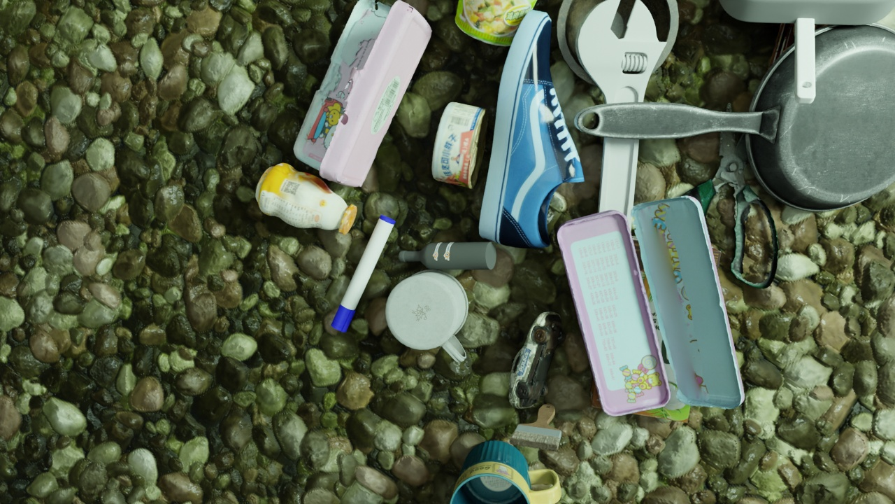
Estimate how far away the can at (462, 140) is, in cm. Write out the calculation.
Edges: (467, 104), (451, 184)
Physical size ≈ 8.7 cm
Size in pixels = √((467 - 451)² + (184 - 104)²) = 82 px
Focal length ≈ 640 px
Depth = focal length × physical size / size in pixels = 640 × 8.7 / 82 = 67.9 cm
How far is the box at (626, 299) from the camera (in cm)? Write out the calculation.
Edges: (643, 203), (691, 405)
Physical size ≈ 20.7 cm
Size in pixels = √((691 - 643)² + (405 - 203)²) = 208 px
Depth = focal length × physical size / size in pixels = 640 × 20.7 / 208 = 63.7 cm
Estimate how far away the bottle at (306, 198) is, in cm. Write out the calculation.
Edges: (258, 181), (353, 223)
Physical size ≈ 11.8 cm
Size in pixels = √((353 - 258)² + (223 - 181)²) = 104 px
Depth = focal length × physical size / size in pixels = 640 × 11.8 / 104 = 72.6 cm
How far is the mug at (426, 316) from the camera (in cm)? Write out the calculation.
Edges: (426, 270), (426, 350)
Physical size ≈ 8.8 cm
Size in pixels = 350 - 270 = 80 px
Depth = focal length × physical size / size in pixels = 640 × 8.8 / 80 = 70.4 cm
